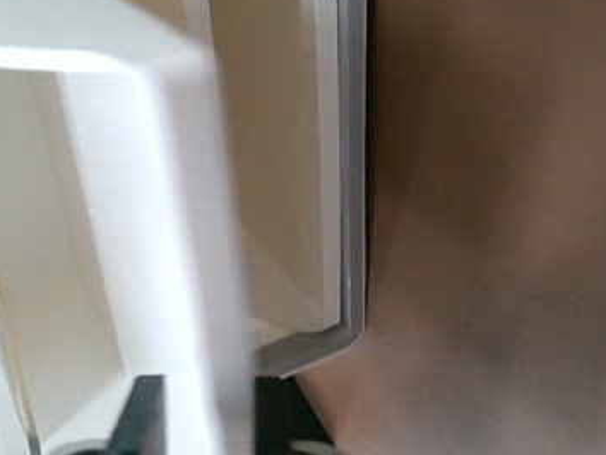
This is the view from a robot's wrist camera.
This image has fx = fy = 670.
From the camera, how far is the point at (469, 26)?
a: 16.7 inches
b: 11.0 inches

b

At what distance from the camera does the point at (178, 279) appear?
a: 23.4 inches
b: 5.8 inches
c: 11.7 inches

b

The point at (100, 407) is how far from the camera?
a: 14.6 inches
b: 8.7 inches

a

